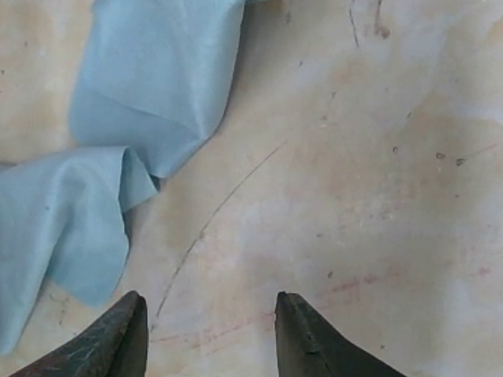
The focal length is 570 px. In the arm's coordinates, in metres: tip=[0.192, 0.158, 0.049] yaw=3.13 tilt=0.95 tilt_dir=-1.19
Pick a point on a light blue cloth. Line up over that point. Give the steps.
Light blue cloth: pixel (162, 46)
Spot straight below the gripper: (273, 285)
Offset right in the image ≈ -0.036 m
Offset up in the image ≈ 0.079 m
Image right, in the arm's axes = (cos(yaw), sin(yaw)) = (cos(3.13), sin(3.13)) = (-1.000, 0.012)
Image up, in the arm's axes = (-sin(yaw), cos(yaw)) = (-0.012, -1.000)
Move = offset right * image right + offset up * image up = -0.036 * (-1.000, 0.012) + 0.079 * (-0.012, -1.000) = (0.035, -0.079) m
Target = tip + move = (0.192, 0.158) + (0.035, -0.079) = (0.227, 0.079) m
Distance to move = sqrt(0.035^2 + (-0.079)^2) = 0.086 m
Already lined up (within 0.02 m)? 0.086 >= 0.02, so no
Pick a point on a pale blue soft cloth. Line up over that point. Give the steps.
Pale blue soft cloth: pixel (2, 227)
Spot straight below the gripper: (273, 285)
Offset right in the image ≈ -0.110 m
Offset up in the image ≈ 0.017 m
Image right, in the arm's axes = (cos(yaw), sin(yaw)) = (cos(3.13), sin(3.13)) = (-1.000, 0.012)
Image up, in the arm's axes = (-sin(yaw), cos(yaw)) = (-0.012, -1.000)
Move = offset right * image right + offset up * image up = -0.110 * (-1.000, 0.012) + 0.017 * (-0.012, -1.000) = (0.110, -0.018) m
Target = tip + move = (0.192, 0.158) + (0.110, -0.018) = (0.302, 0.140) m
Distance to move = sqrt(0.110^2 + (-0.018)^2) = 0.111 m
Already lined up (within 0.02 m)? 0.111 >= 0.02, so no
